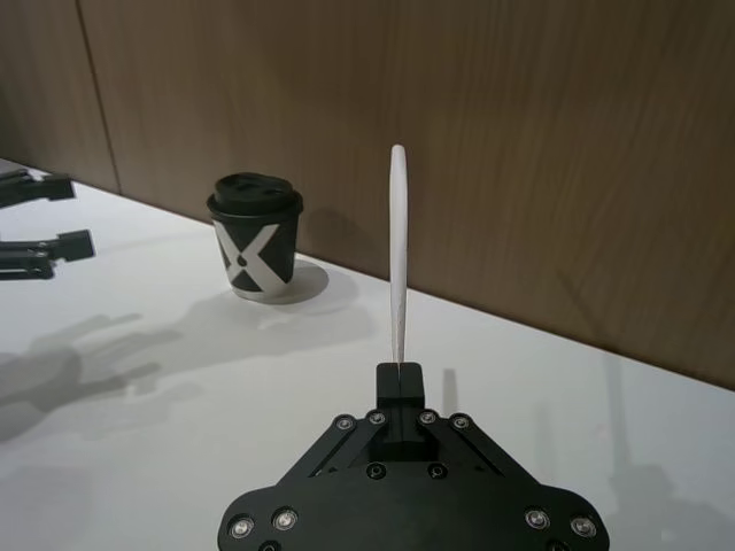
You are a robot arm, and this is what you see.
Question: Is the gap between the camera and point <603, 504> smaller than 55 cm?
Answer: Yes.

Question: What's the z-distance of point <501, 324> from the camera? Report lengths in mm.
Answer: Around 440 mm.

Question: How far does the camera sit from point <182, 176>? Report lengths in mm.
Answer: It's 596 mm away.

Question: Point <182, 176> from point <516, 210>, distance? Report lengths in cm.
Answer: It's about 43 cm.

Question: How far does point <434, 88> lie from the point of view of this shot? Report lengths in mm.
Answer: 388 mm from the camera.

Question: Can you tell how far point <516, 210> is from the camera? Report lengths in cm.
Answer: Approximately 40 cm.

